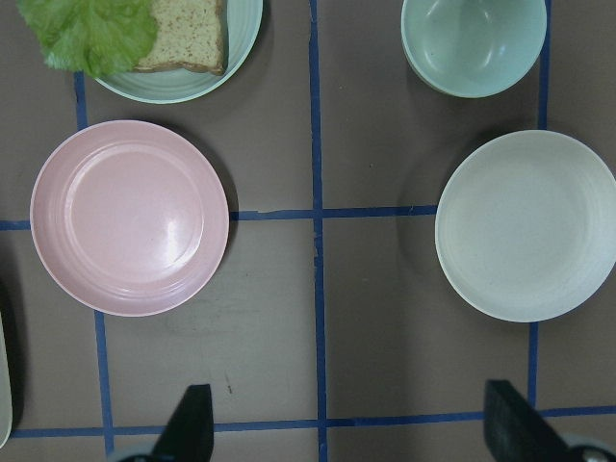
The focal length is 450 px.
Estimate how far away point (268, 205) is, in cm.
48.1
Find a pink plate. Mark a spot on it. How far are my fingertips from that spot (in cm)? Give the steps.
Where the fingertips would meet: at (345, 392), depth ≈ 16.0 cm
Pink plate: at (129, 212), depth ≈ 47.3 cm
Forward = object depth − fingertip depth = 47.3 − 16.0 = 31.3 cm
Right of the fingertips ≈ -20.4 cm
Down from the fingertips ≈ -7.9 cm
Distance = √(forward² + right² + down²) = √(31.3² + (-20.4)² + (-7.9)²) = 38.2 cm
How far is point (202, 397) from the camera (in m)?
0.138
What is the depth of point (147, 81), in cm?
45.3
